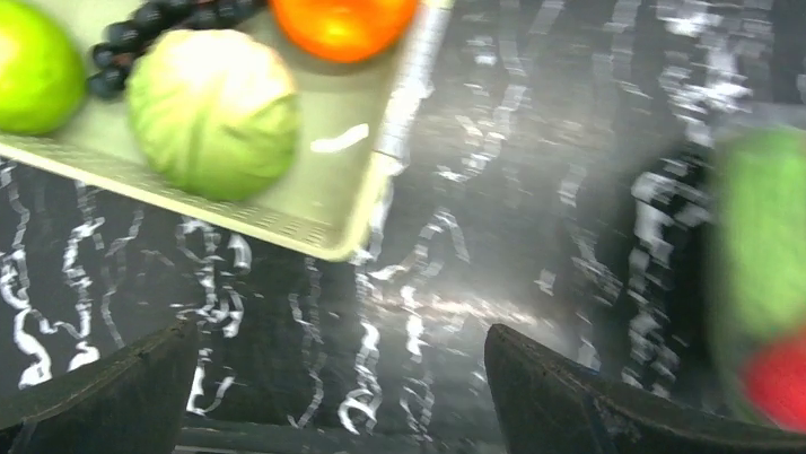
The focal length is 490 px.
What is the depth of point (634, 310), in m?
0.357
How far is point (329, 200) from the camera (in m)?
0.345
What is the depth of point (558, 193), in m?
0.343
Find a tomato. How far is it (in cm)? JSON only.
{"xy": [343, 31], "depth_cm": 28.2}
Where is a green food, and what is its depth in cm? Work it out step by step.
Pixel: (210, 89)
Edge pixels: (130, 115), (299, 115)
Size in pixels = 299 - 130 = 169 px
Actual size ≈ 9.1 cm
Depth = focal length * actual size / size in pixels = 490 * 9.1 / 169 = 26.4 cm
